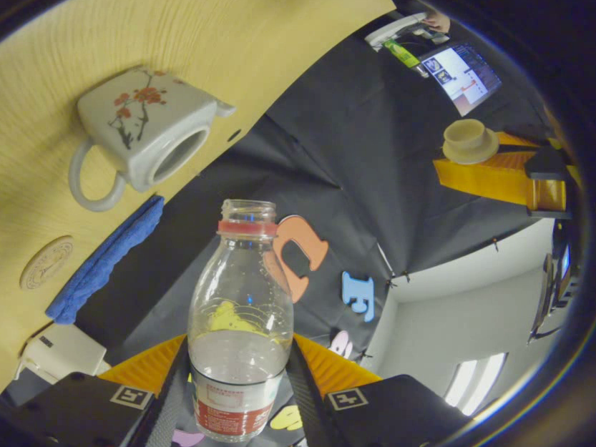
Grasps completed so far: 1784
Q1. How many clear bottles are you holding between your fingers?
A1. I'm holding one clear bottle.

Q2. What's the additional depth of the spot at pixel [121, 333] compared with the spot at pixel [211, 275]? (Unit: cm) Reply in plain English.
A2. Relative to the spot at pixel [211, 275], the spot at pixel [121, 333] is further back by 32.1 cm.

Q3. Guess how far the spot at pixel [120, 146] is from the lens. (Unit: cm) Reply in plain English.
A3. The depth of the spot at pixel [120, 146] is 7.4 cm.

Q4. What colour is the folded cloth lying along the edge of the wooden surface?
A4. The folded cloth is blue.

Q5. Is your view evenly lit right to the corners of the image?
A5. No, the corners are dark, with a curved black edge around the view.

Q6. Which is more close to camera, the spot at pixel [69, 355] or the spot at pixel [375, 290]? Reply in plain English.
A6. Looking at the spot at pixel [69, 355] and the spot at pixel [375, 290], what sits nearer the lens is the spot at pixel [69, 355].

Q7. Camera-to-round coaster located at [47, 262] range? (Unit: cm) Reply in plain English.
A7. The round coaster located at [47, 262] has a depth from the camera of 15.3 cm.

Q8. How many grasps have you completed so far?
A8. I have completed 1784 grasps so far.

